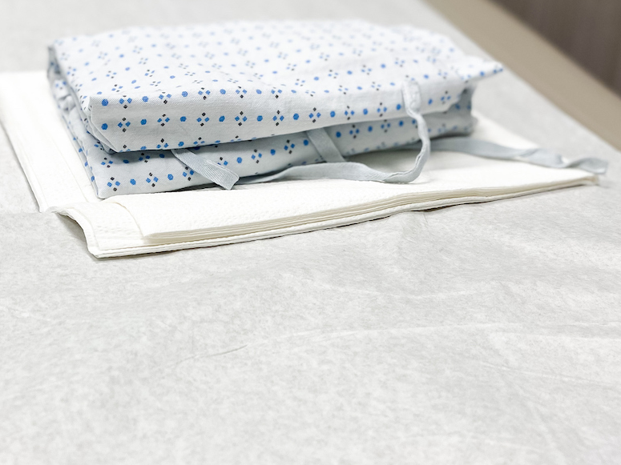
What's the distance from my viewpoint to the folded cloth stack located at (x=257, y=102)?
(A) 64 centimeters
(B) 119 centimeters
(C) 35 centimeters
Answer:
A
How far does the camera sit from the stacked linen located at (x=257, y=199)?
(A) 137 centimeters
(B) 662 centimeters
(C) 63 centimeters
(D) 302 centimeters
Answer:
C
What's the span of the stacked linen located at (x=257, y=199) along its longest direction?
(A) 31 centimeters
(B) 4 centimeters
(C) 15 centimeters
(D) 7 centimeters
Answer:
A
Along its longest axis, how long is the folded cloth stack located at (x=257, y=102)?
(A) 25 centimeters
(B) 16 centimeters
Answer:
A
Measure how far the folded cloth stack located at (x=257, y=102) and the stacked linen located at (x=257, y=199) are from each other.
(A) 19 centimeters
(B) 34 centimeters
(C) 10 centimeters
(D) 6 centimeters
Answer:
D
